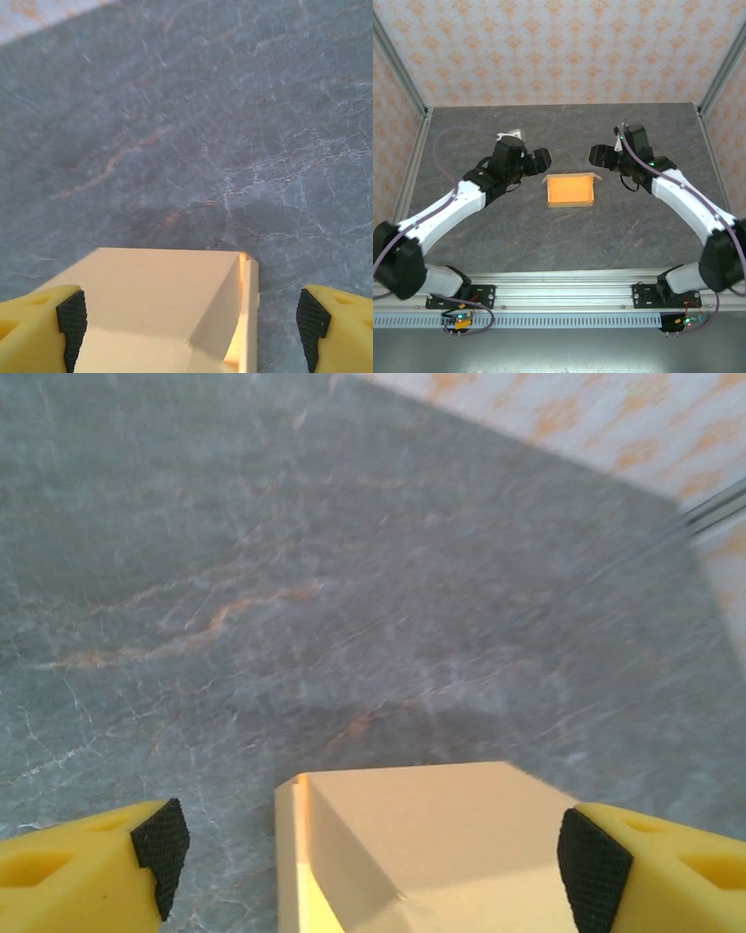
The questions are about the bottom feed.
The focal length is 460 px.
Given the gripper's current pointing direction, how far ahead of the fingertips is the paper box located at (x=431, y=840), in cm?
Looks like 7.0 cm.
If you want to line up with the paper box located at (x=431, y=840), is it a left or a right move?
I'd say right.
